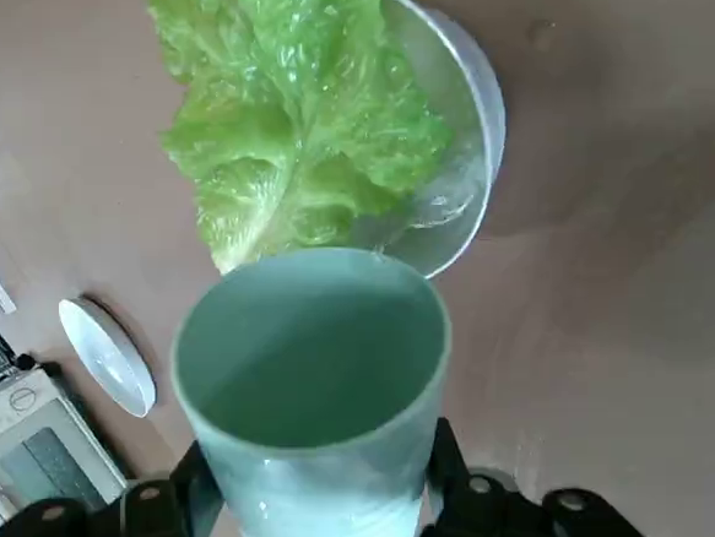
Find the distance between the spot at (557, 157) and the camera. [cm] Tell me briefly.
It's about 18.4 cm away.
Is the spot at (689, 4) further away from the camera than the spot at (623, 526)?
yes
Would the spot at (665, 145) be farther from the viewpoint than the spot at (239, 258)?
no
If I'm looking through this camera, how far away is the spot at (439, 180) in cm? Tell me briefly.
Its depth is about 17.5 cm.
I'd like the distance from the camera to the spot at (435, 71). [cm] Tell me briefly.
It's roughly 15.3 cm from the lens.
